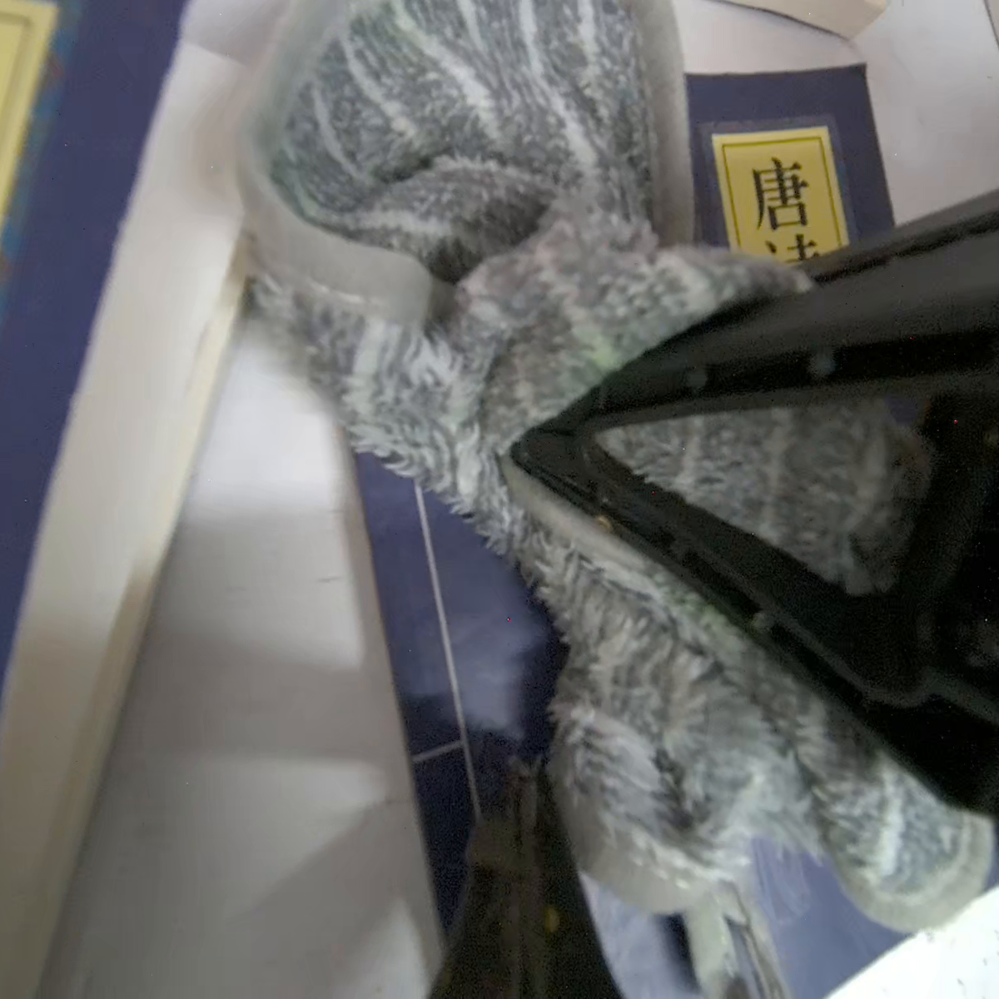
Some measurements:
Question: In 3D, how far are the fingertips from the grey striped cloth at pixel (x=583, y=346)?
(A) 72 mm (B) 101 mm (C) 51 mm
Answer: A

